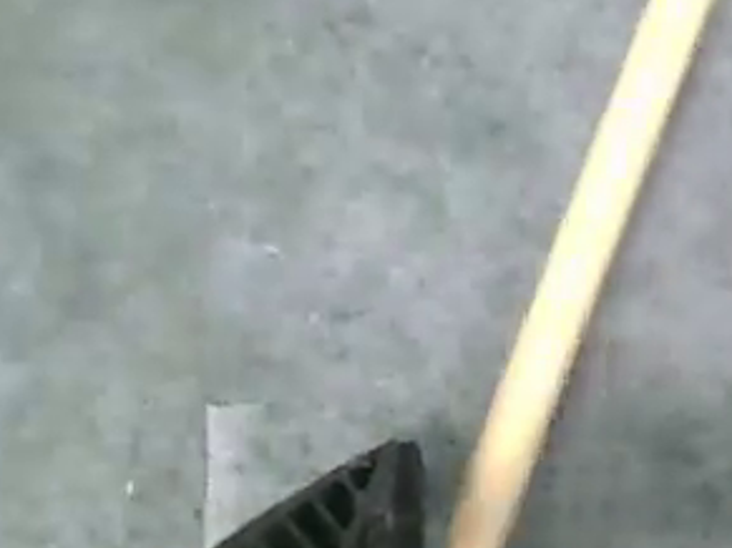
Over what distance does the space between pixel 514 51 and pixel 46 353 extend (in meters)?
0.06

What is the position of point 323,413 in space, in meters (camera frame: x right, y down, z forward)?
(-0.004, 0.015, 0.121)

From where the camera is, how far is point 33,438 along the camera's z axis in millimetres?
124

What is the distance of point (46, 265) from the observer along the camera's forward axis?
0.12 metres

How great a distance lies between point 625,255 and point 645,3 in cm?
2.6

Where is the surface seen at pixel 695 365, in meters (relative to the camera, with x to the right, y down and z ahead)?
(0.035, 0.010, 0.118)

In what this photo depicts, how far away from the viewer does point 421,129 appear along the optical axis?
11.7 cm

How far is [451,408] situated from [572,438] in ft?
0.04

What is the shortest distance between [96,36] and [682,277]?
0.06 m

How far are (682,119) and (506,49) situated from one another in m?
0.02

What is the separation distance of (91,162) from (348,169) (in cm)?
2.6

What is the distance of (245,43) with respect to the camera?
0.12m

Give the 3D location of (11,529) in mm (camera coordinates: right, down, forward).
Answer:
(-37, 27, 125)

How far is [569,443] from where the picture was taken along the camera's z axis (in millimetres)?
120

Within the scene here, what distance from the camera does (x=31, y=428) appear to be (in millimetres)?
124

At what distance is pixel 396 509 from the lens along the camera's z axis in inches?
4.39

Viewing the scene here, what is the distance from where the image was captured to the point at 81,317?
12.2 centimetres

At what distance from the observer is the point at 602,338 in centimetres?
11.8
